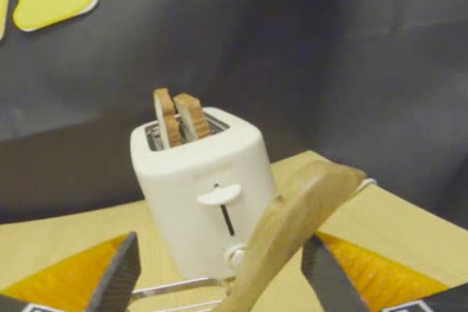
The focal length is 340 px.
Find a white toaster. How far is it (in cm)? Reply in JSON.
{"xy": [204, 178], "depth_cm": 26.3}
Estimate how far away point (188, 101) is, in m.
0.359
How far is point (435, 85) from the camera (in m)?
0.481
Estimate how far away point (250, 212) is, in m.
0.271
